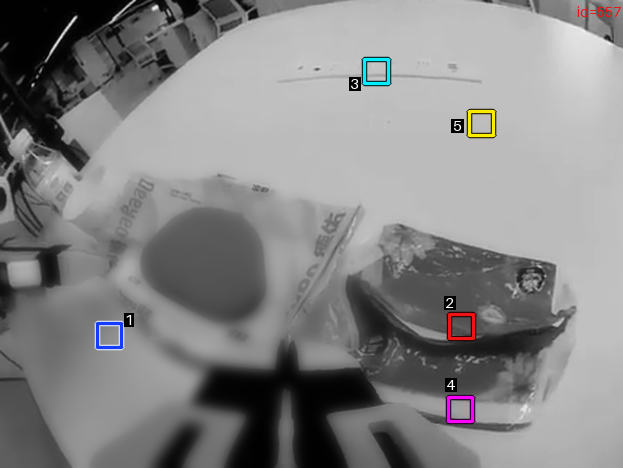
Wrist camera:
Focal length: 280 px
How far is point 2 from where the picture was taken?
11.5 cm

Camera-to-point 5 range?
21.9 cm

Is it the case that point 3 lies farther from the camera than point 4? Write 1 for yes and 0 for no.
1

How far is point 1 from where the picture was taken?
19.4 cm

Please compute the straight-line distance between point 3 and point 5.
16.5 cm

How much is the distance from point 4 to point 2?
5.1 cm

